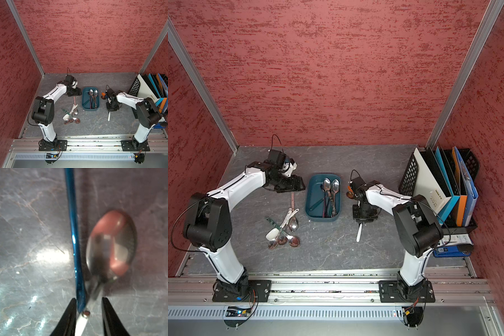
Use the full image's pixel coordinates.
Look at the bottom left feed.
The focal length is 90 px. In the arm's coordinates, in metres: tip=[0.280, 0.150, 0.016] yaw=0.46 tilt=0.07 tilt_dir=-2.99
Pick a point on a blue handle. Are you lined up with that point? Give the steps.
Blue handle: at (73, 233)
Going straight down, the gripper lands at: (89, 296)
Gap right in the image ~ -0.013 m
Gap up in the image ~ 0.066 m
Image right, in the arm's axes = (cos(yaw), sin(yaw)) = (cos(0.46), sin(0.46)) = (0.896, 0.444)
Image up, in the arm's axes = (-sin(yaw), cos(yaw)) = (-0.444, 0.896)
Move = gap right * image right + gap up * image up = -0.013 * (0.896, 0.444) + 0.066 * (-0.444, 0.896) = (-0.041, 0.053) m
New position = tip + move = (0.280, 0.150) + (-0.041, 0.053) = (0.239, 0.203) m
Distance to move = sqrt((-0.041)**2 + 0.053**2) = 0.067 m
Lined up (within 0.02 m)? 0.067 >= 0.02, so no
